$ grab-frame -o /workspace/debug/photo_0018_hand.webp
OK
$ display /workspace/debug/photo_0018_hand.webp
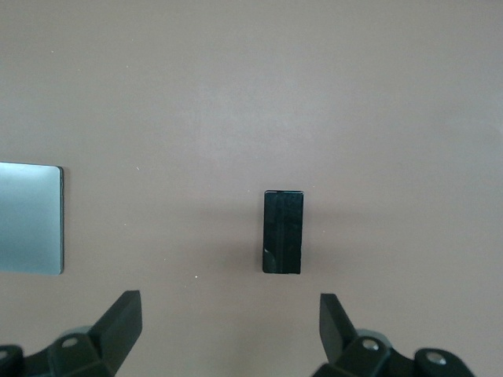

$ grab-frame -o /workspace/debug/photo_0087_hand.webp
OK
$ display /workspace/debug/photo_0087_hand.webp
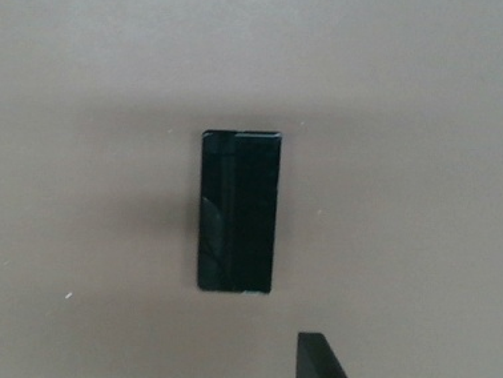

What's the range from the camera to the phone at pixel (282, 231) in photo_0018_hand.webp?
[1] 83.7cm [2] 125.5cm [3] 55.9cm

3

